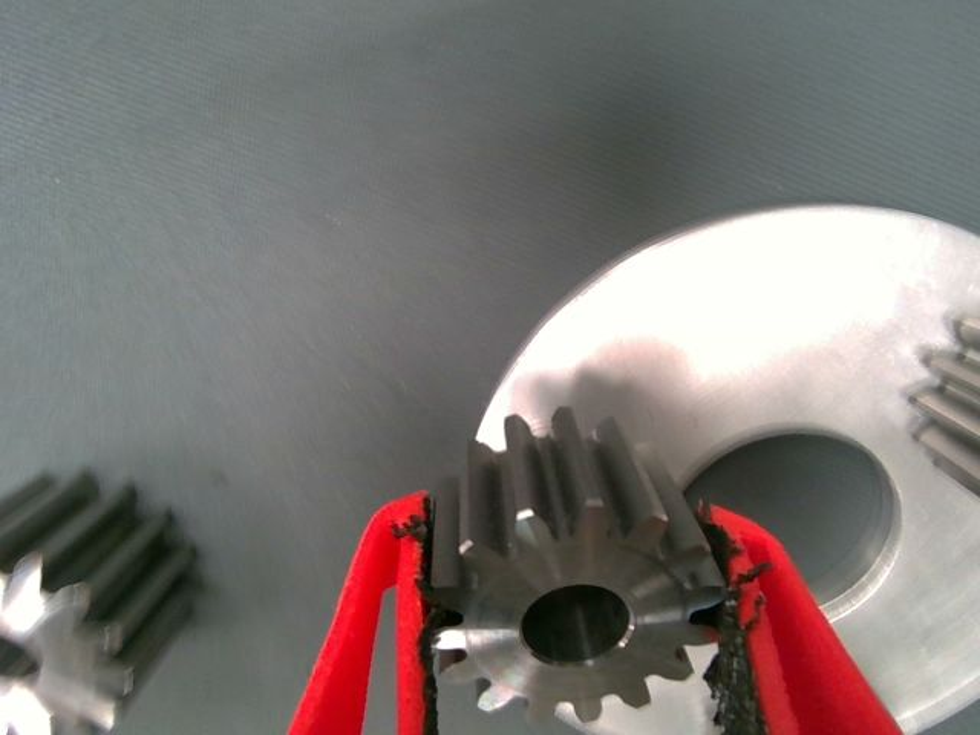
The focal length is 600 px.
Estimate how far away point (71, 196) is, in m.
0.116
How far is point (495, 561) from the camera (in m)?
0.076
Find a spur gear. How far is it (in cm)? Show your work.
Location: (573, 565)
Endpoints: (433, 560), (719, 569)
Size in the image = √((719 − 433)² + (569 − 560)²) = 286 px
Actual size ≈ 3.8 cm
Depth = focal length × actual size / size in the image = 600 × 3.8 / 286 = 8.0 cm
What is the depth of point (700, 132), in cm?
11.0
